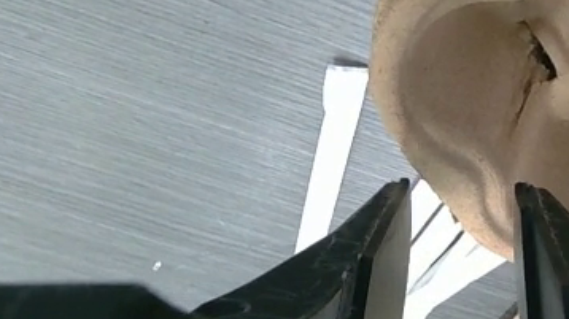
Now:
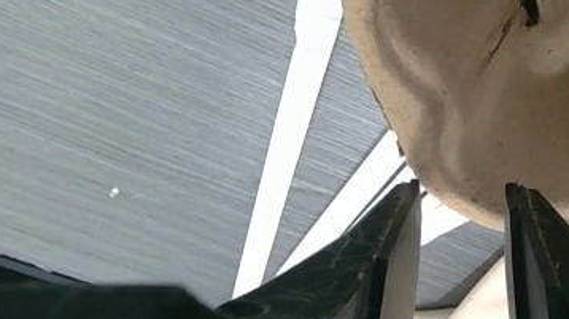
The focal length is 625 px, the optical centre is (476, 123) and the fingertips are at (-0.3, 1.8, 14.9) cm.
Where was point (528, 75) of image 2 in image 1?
[560, 123]
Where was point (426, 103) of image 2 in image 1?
[466, 173]
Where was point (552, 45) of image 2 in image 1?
out of view
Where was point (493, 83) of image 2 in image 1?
[525, 139]
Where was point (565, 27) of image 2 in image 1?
out of view
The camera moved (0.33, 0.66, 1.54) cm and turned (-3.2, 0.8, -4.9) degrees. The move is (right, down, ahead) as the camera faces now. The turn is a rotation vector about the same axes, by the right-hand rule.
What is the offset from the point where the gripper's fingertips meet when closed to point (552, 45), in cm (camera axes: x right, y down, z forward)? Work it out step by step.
Match in image 1: out of view, so can't triangulate
Estimated depth ≈ 16.2 cm
Right of the camera = (x - centre x) * depth / focal length = (552 - 476) * 16.2 / 625 = 2.0 cm
Down from the camera = (y - centre y) * depth / focal length = (45 - 123) * 16.2 / 625 = -2.0 cm
Offset = (right, down, depth) - fingertips = (2.0, -2.0, 16.2) - (-0.3, 1.8, 14.9) = (2.3, -3.8, 1.3) cm
Would the fingertips close on that exact spot? no
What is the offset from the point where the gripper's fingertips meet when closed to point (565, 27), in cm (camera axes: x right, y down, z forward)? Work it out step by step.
Match in image 1: out of view, so can't triangulate
Estimated depth ≈ 16.1 cm
Right of the camera = (x - centre x) * depth / focal length = (565 - 476) * 16.1 / 625 = 2.3 cm
Down from the camera = (y - centre y) * depth / focal length = (27 - 123) * 16.1 / 625 = -2.5 cm
Offset = (right, down, depth) - fingertips = (2.3, -2.5, 16.1) - (-0.3, 1.8, 14.9) = (2.6, -4.3, 1.2) cm
Would the fingertips close on that exact spot? no
